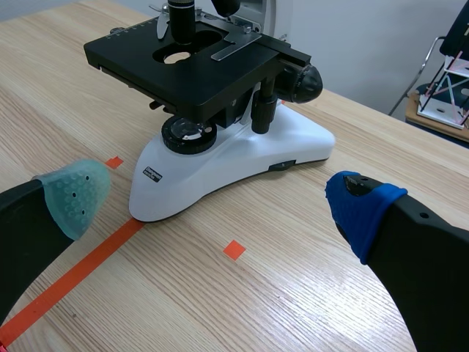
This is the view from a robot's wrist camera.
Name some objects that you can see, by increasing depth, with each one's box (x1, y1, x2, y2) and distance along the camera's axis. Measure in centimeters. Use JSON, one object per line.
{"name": "white and black microscope", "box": [84, 0, 335, 222], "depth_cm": 23.0}
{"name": "orange tape strip", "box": [0, 219, 144, 347], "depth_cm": 26.4}
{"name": "orange tape square", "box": [224, 240, 245, 260], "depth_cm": 33.3}
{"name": "orange tape strip", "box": [105, 156, 123, 169], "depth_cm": 40.7}
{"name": "black chair", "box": [388, 1, 469, 116], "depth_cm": 97.3}

